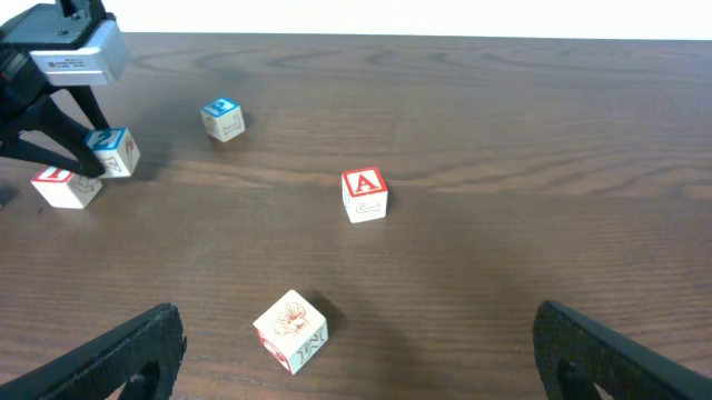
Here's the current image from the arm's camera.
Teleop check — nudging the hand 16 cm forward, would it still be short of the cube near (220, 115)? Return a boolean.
True
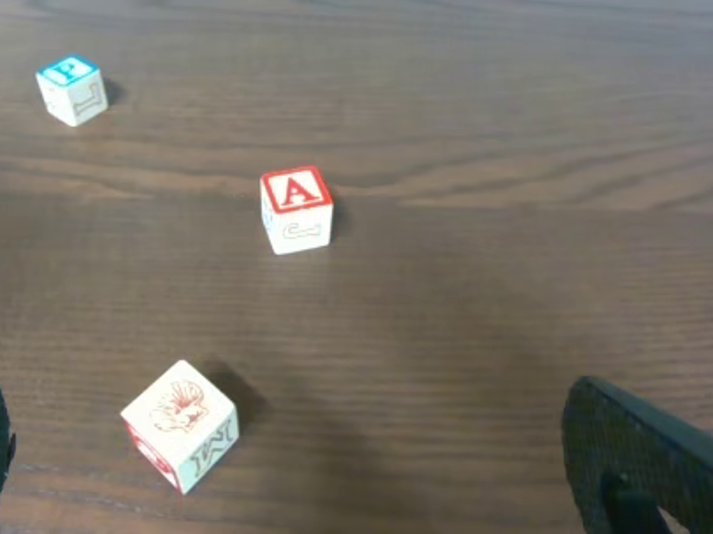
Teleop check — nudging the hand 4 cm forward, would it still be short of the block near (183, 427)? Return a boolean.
True
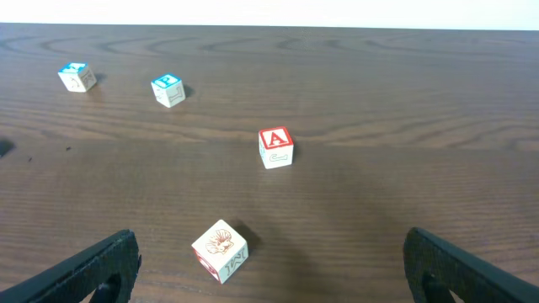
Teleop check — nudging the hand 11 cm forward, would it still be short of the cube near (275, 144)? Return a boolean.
True
